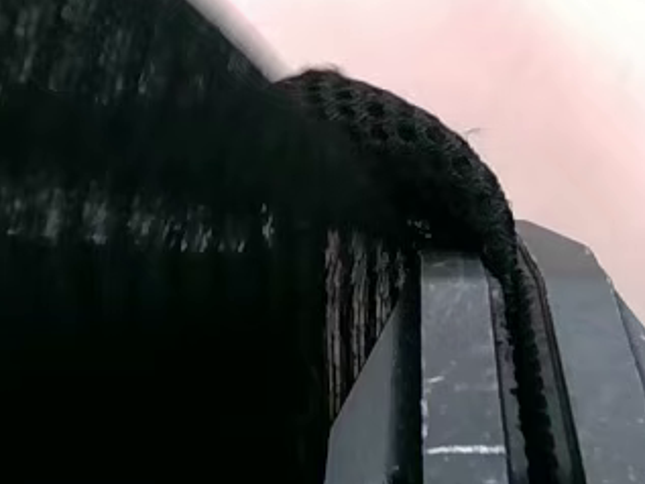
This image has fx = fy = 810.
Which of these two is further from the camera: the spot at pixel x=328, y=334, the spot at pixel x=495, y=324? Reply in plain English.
The spot at pixel x=328, y=334 is the more distant one.
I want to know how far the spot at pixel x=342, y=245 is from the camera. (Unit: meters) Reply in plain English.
That's 0.089 meters.
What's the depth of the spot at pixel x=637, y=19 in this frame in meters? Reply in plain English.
It's 0.360 meters away.
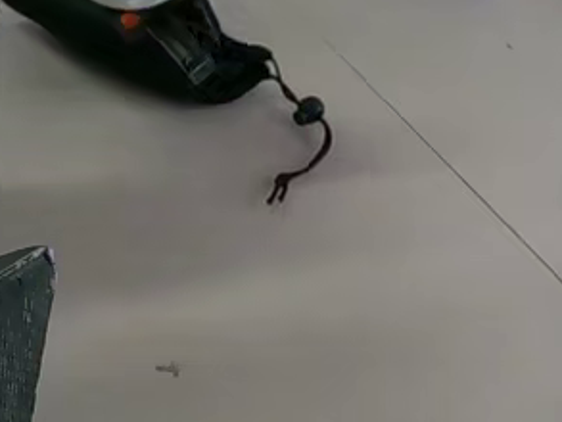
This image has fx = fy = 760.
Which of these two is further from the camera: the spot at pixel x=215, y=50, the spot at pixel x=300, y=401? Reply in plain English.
The spot at pixel x=215, y=50 is the more distant one.
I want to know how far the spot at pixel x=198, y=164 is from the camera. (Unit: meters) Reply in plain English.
That's 0.387 meters.
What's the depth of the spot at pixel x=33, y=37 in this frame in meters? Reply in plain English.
It's 0.446 meters away.
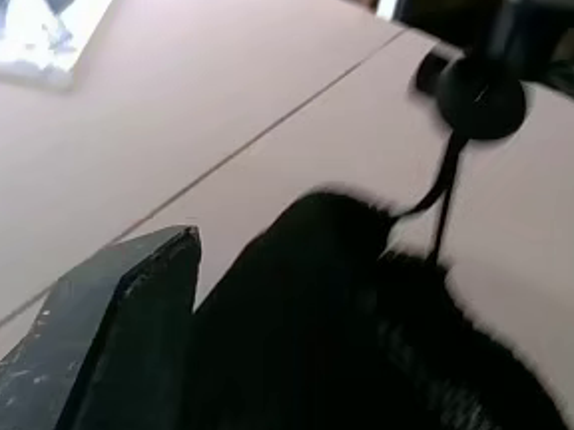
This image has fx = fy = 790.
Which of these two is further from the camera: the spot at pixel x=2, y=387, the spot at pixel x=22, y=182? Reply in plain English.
The spot at pixel x=22, y=182 is the more distant one.
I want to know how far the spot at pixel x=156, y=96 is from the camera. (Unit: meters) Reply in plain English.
That's 0.458 meters.
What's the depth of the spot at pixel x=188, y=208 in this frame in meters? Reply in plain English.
It's 0.381 meters away.
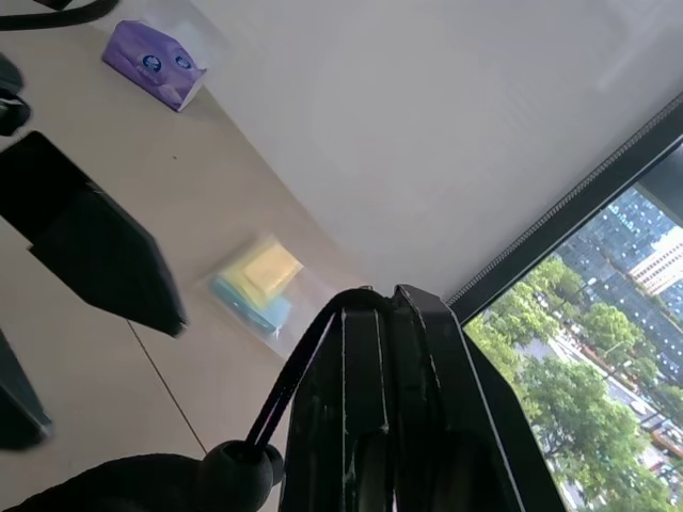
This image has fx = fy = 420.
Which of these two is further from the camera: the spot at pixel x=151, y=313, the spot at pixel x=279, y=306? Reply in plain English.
The spot at pixel x=279, y=306 is the more distant one.
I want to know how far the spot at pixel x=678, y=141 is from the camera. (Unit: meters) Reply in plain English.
That's 0.708 meters.
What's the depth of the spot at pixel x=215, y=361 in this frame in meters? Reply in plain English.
It's 0.338 meters away.
